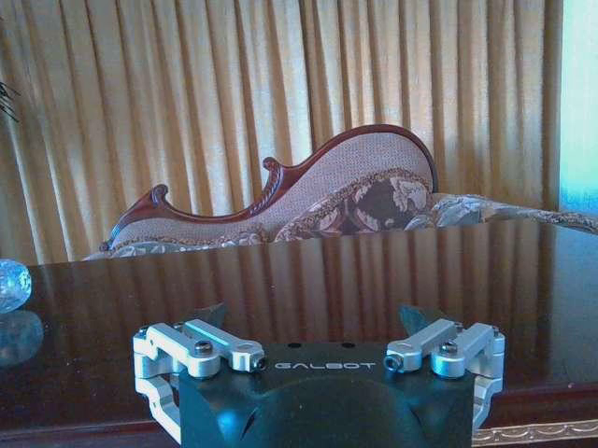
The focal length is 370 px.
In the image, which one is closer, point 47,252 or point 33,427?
point 33,427

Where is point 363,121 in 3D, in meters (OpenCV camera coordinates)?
(0.429, -0.660, 2.300)

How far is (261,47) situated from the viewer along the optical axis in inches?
86.00

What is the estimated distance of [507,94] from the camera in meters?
2.284

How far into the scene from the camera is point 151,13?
7.081 ft

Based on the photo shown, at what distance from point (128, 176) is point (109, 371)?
2284mm

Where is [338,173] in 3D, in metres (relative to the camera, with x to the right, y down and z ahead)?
(0.208, -0.252, 1.733)

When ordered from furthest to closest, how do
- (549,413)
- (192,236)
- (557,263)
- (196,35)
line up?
1. (196,35)
2. (192,236)
3. (557,263)
4. (549,413)

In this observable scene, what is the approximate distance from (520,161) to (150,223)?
227.7cm

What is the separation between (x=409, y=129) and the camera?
2.303 m

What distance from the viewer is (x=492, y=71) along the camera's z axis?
223.7 centimetres

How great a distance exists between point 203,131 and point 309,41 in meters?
0.847

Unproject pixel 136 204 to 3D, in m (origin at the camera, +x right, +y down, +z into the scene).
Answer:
(-0.791, -0.107, 1.825)

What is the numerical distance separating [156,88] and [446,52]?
1.783 m

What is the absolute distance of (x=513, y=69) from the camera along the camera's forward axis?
225.6cm

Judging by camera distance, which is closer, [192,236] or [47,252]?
[192,236]

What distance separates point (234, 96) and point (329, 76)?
1.961 ft

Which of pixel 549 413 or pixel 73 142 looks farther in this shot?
pixel 73 142

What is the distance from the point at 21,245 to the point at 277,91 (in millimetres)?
1943

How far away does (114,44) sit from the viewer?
2183 mm

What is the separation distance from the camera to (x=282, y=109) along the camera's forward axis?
2254mm

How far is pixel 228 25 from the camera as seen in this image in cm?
216.3

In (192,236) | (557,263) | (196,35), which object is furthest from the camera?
(196,35)
